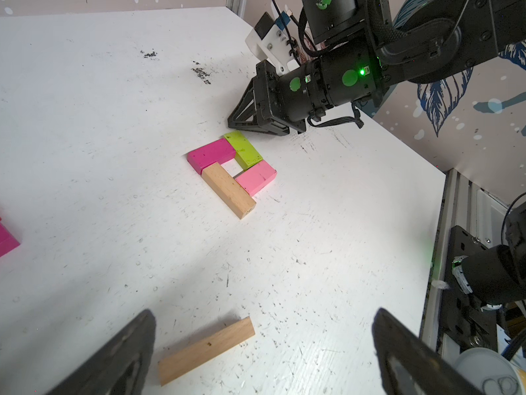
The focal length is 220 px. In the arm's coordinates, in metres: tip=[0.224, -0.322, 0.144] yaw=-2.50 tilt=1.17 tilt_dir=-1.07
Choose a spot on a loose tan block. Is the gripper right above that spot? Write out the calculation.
Loose tan block: pixel (205, 349)
Where the gripper would land: (220, 348)
Offset right in the image ≈ -0.011 m
Offset up in the image ≈ -0.001 m
Image right, in the arm's axes = (cos(yaw), sin(yaw)) = (cos(-2.50), sin(-2.50)) = (-0.801, -0.598)
Image up, in the arm's axes = (-sin(yaw), cos(yaw)) = (0.598, -0.801)
Move = offset right × image right + offset up × image up = -0.011 × (-0.801, -0.598) + (-0.001) × (0.598, -0.801) = (0.008, 0.007) m
Goal = tip + move = (0.224, -0.322) + (0.008, 0.007) = (0.232, -0.315) m
Length of the move = √(0.008² + 0.007²) = 0.011 m
Lined up (within 0.02 m)? 0.011 < 0.02, so yes
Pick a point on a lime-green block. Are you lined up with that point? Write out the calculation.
Lime-green block: pixel (243, 150)
Where the gripper would land: (220, 348)
Offset right in the image ≈ 0.008 m
Offset up in the image ≈ 0.225 m
Image right, in the arm's axes = (cos(yaw), sin(yaw)) = (cos(-2.50), sin(-2.50)) = (-0.801, -0.598)
Image up, in the arm's axes = (-sin(yaw), cos(yaw)) = (0.598, -0.801)
Move = offset right × image right + offset up × image up = 0.008 × (-0.801, -0.598) + 0.225 × (0.598, -0.801) = (0.128, -0.185) m
Goal = tip + move = (0.224, -0.322) + (0.128, -0.185) = (0.352, -0.507) m
Length of the move = √(0.128² + (-0.185)²) = 0.225 m
Lined up (within 0.02 m)? 0.225 ≥ 0.02, so no
